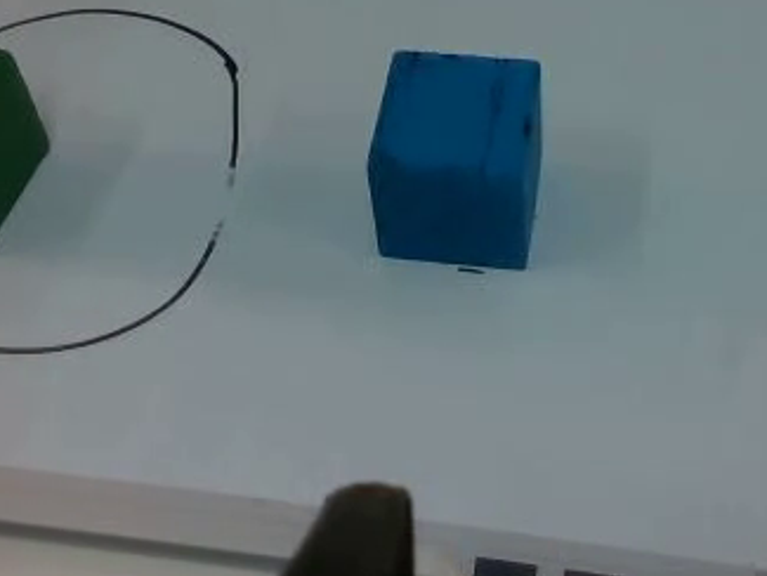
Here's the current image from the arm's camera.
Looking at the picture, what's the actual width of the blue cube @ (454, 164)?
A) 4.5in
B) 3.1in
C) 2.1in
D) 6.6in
C)
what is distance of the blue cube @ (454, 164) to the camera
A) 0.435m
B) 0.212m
A)
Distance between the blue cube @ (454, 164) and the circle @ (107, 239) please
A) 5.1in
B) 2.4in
A)
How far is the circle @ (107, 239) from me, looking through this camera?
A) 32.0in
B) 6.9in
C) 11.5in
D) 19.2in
D)
